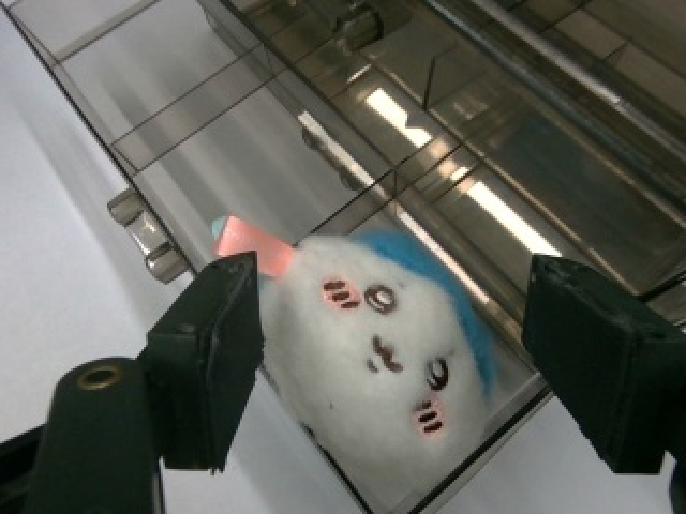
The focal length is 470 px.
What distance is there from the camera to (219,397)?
0.072m

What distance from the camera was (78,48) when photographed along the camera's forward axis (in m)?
0.244

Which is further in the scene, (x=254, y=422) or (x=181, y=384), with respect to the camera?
(x=254, y=422)

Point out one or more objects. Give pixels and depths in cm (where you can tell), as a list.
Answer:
- small white plush toy (382, 345): 8.7 cm
- small clear handle (142, 228)

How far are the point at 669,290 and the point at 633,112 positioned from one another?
3.6 cm

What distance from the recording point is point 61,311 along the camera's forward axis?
0.185 meters

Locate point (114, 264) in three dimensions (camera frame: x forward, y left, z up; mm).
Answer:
(192, 94, -3)

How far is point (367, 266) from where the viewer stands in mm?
95

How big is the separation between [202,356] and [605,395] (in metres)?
0.061

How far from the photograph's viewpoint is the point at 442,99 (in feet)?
0.388

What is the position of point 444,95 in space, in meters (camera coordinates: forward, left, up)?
(0.117, -0.026, 0.041)

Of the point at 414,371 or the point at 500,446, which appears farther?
the point at 500,446

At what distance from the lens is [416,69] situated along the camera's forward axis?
12.0 centimetres

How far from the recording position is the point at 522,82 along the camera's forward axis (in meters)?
0.093

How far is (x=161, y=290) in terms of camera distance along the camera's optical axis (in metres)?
0.187

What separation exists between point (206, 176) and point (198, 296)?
14.2 cm

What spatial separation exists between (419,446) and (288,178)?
14.2cm

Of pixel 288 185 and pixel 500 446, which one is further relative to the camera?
pixel 288 185
